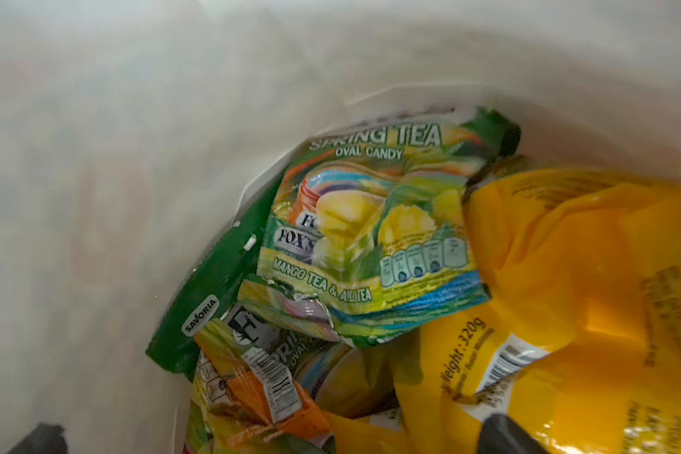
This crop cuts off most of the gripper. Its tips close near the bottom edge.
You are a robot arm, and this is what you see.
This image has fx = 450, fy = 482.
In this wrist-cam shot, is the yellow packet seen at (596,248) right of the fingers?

Yes.

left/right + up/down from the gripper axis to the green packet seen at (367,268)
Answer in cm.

4.2 centimeters right, then 3.6 centimeters down.

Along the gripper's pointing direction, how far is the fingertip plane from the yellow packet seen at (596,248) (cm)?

6.4 centimeters.

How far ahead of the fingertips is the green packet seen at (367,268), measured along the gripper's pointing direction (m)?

0.110 meters.

